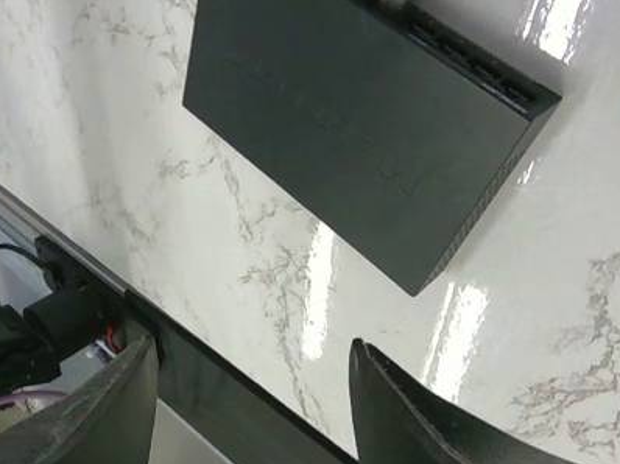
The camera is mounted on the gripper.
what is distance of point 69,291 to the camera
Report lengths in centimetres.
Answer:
56 centimetres
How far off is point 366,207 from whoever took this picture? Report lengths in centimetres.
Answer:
27 centimetres
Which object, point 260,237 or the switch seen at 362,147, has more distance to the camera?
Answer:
Point 260,237
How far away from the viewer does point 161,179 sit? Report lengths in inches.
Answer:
17 inches
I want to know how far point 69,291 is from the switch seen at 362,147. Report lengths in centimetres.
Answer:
40 centimetres
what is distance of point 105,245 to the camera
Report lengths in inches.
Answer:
21 inches
